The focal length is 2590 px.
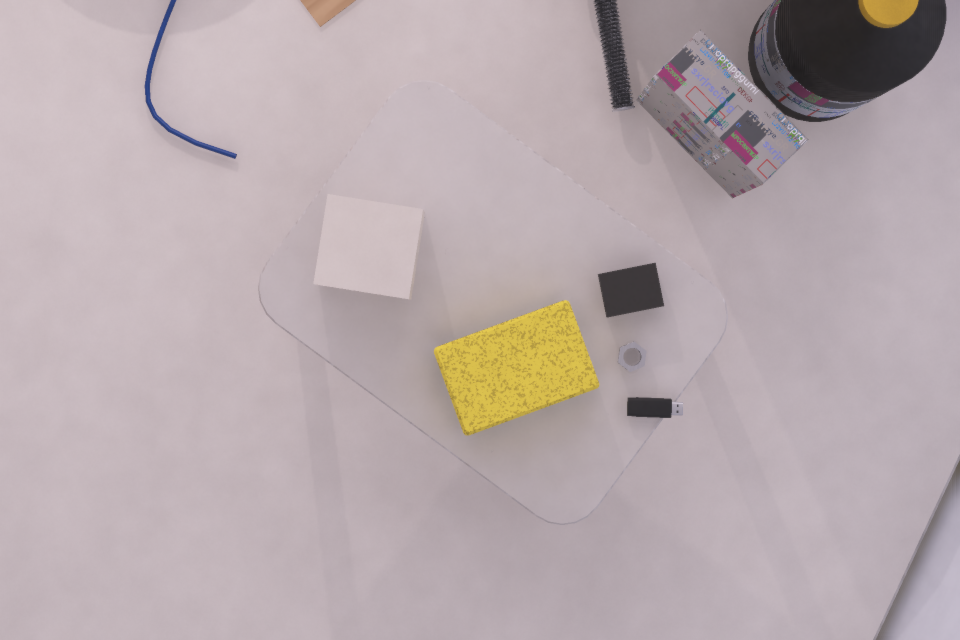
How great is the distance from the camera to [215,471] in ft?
5.553

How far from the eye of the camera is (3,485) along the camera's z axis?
1693 mm

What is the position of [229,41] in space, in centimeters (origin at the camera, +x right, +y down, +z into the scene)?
(-16.4, -18.2, 169.2)

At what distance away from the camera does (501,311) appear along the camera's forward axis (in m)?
1.570

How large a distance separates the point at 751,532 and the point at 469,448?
229 millimetres

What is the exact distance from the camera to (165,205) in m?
1.692

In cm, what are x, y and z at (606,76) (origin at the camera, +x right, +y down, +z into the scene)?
(8.2, -15.8, 167.7)

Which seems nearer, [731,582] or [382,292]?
[382,292]

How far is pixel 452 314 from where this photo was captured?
1.570 meters

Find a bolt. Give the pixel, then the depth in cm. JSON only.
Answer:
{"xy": [614, 54], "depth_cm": 167.1}

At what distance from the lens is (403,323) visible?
1.570m

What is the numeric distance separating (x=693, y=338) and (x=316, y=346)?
0.229 m

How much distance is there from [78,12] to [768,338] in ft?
1.638

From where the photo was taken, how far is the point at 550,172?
157.0 centimetres

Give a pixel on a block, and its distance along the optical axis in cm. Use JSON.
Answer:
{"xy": [369, 246], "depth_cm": 151.8}

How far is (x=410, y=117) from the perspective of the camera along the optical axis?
157.0 cm

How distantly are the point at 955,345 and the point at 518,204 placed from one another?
12.78 inches

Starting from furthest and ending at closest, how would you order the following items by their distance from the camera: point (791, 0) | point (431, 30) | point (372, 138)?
point (431, 30)
point (372, 138)
point (791, 0)

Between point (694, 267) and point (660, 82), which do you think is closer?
point (660, 82)
